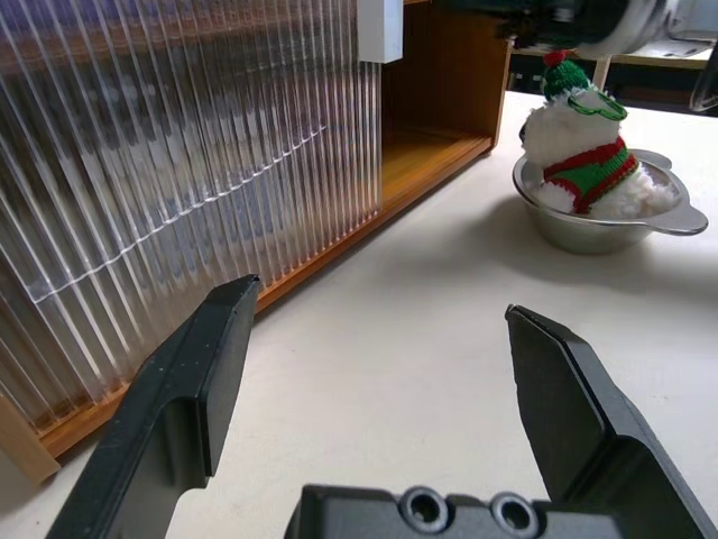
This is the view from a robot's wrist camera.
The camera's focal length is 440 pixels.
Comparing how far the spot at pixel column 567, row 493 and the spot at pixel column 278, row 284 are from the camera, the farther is the spot at pixel column 278, row 284.
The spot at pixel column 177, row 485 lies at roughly 7.3 cm from the camera.
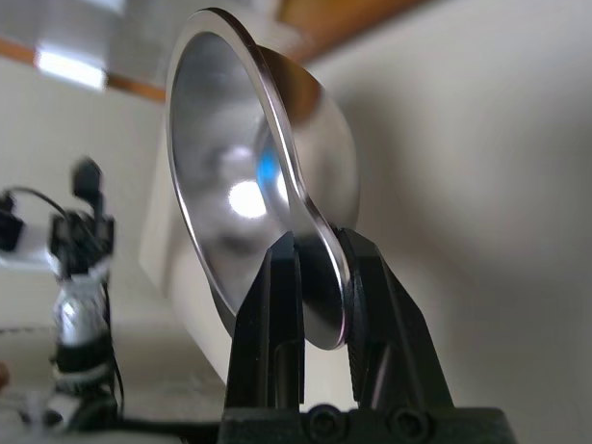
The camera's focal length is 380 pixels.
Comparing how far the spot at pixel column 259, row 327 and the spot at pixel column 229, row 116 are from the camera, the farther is the spot at pixel column 229, row 116.
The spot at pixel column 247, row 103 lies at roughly 16.6 cm from the camera.
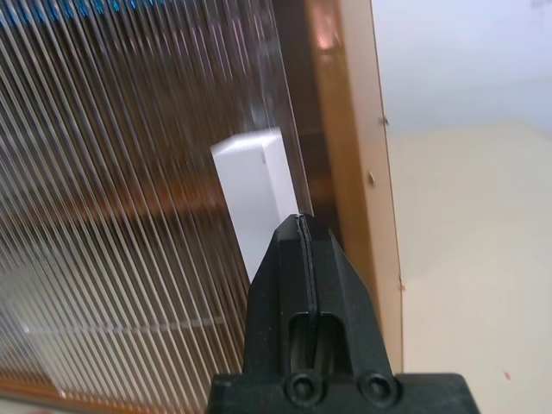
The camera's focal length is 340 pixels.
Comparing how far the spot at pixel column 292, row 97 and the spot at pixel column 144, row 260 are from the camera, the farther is the spot at pixel column 144, row 260.
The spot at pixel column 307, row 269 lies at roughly 7.6 cm from the camera.
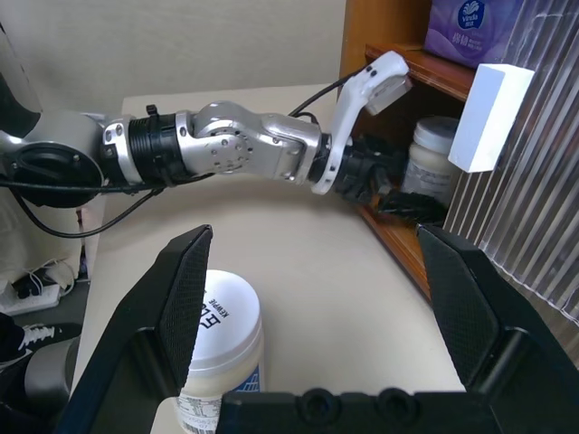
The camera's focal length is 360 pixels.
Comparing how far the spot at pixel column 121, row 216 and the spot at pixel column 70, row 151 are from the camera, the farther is the spot at pixel column 121, row 216.
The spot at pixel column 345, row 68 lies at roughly 35.6 cm from the camera.
